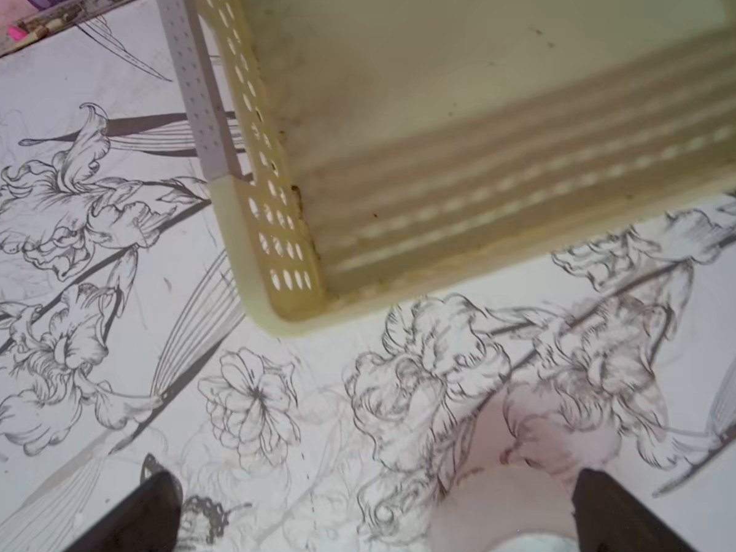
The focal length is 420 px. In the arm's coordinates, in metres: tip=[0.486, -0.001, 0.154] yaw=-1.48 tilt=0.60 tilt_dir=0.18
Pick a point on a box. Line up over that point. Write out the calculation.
Box: pixel (258, 257)
Spot straight below the gripper: (395, 395)
Offset right in the image ≈ -0.052 m
Offset up in the image ≈ 0.061 m
Image right, in the arm's axes = (cos(yaw), sin(yaw)) = (cos(-1.48), sin(-1.48)) = (0.091, -0.996)
Image up, in the arm's axes = (-sin(yaw), cos(yaw)) = (0.996, 0.091)
Move = offset right × image right + offset up × image up = -0.052 × (0.091, -0.996) + 0.061 × (0.996, 0.091) = (0.056, 0.057) m
Target = tip + move = (0.486, -0.001) + (0.056, 0.057) = (0.542, 0.056) m
Length of the move = √(0.056² + 0.057²) = 0.080 m
Lined up before the move (within 0.02 m)? 0.080 ≥ 0.02, so no
